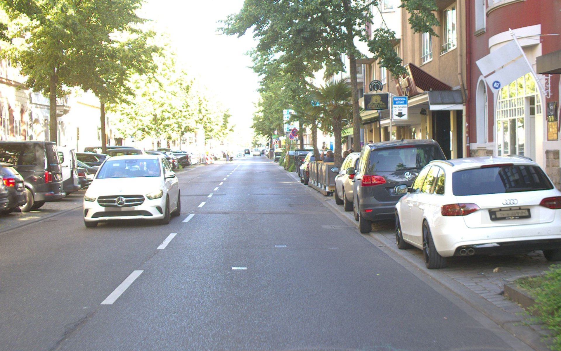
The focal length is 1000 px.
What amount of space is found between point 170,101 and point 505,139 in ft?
170

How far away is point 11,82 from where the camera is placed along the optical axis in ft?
167

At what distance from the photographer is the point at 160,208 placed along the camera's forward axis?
70.2ft

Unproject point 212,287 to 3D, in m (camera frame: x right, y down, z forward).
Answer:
(-0.75, 1.30, 11.34)

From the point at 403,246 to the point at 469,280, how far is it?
172 inches

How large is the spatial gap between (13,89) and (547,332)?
45.8 metres

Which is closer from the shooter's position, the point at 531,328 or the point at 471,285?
the point at 531,328

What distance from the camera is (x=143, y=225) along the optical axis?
21.3 meters

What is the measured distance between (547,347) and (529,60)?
16.9 m

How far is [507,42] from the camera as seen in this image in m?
26.6

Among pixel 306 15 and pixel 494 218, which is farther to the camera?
pixel 306 15

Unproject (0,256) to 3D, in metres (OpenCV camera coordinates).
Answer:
(-4.40, 1.33, 15.85)

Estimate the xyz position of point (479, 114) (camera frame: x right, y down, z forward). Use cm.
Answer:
(653, -186, 3256)

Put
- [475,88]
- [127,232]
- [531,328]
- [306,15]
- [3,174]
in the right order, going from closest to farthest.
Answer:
1. [531,328]
2. [127,232]
3. [3,174]
4. [306,15]
5. [475,88]

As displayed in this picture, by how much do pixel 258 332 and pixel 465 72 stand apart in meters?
26.6

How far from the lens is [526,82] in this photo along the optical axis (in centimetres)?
2699

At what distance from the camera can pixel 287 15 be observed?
29.6 m

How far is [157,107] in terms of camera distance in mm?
78214

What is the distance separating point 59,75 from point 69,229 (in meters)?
19.0

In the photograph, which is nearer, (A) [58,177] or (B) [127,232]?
(B) [127,232]

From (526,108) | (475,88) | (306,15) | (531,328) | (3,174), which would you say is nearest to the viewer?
(531,328)

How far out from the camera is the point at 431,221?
13197mm

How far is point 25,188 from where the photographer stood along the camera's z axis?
993 inches
